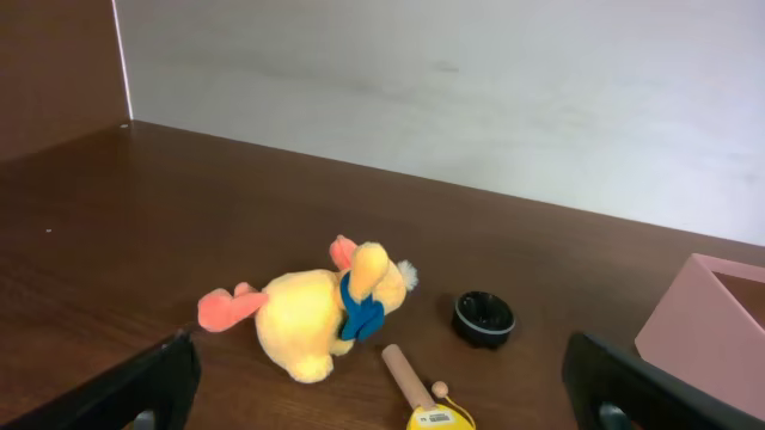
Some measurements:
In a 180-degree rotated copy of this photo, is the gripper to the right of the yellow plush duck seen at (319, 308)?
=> no
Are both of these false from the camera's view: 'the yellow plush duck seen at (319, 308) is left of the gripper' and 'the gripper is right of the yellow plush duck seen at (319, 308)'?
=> no
